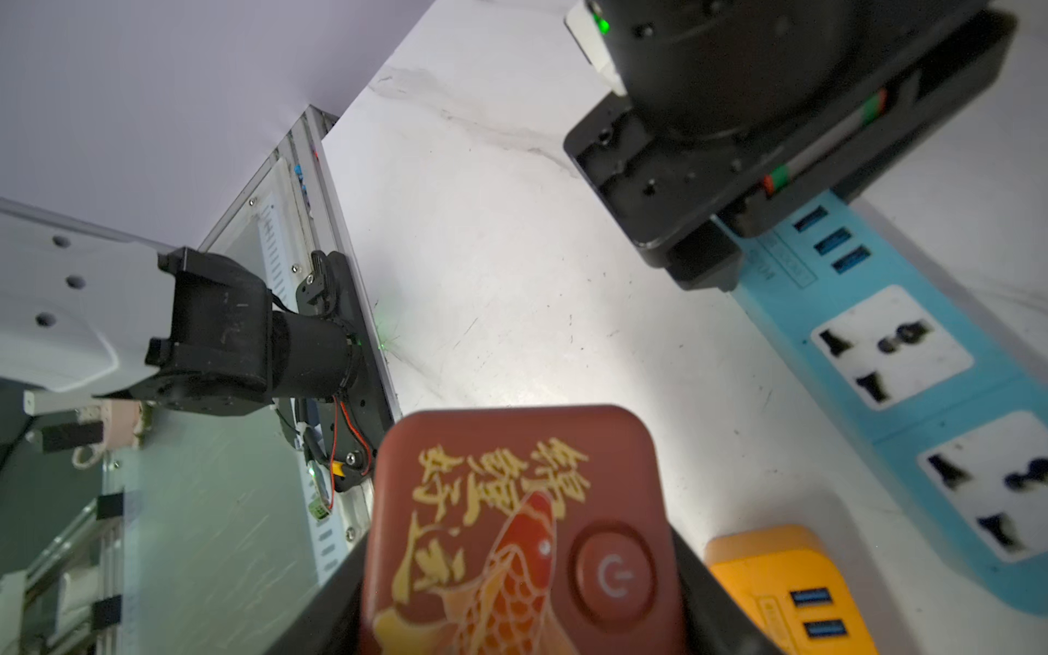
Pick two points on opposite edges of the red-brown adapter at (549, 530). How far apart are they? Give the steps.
Real span ≈ 5.4 cm
Opposite edges: (370, 530), (671, 530)
Apparent span = 671 - 370 = 301 px
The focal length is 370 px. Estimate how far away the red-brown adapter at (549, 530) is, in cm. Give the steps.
Depth = focal length · real span / apparent span = 370 · 5.4 / 301 = 6.6 cm
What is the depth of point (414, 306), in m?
0.31
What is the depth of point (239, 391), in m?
0.23
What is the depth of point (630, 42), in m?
0.09
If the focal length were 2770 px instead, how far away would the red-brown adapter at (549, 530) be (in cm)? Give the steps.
Depth = focal length · real span / apparent span = 2770 · 5.4 / 301 = 49.7 cm
